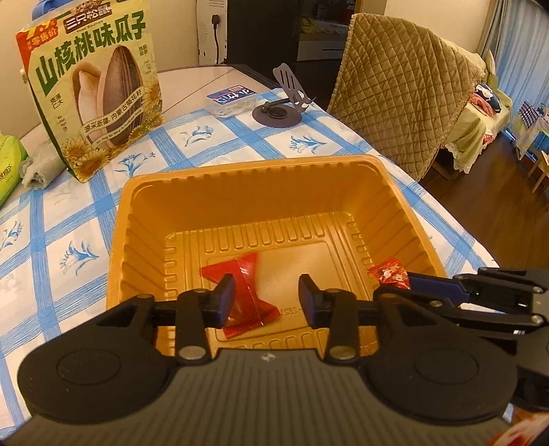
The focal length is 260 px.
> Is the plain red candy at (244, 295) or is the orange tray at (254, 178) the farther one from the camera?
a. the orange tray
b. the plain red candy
a
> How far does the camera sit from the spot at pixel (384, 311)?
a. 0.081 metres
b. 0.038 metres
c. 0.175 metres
a
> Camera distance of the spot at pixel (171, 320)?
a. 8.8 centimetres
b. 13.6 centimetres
a
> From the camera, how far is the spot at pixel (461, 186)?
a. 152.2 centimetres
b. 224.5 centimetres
a
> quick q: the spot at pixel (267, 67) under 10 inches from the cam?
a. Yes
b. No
b
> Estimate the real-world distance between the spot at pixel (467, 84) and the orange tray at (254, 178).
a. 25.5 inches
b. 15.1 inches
a
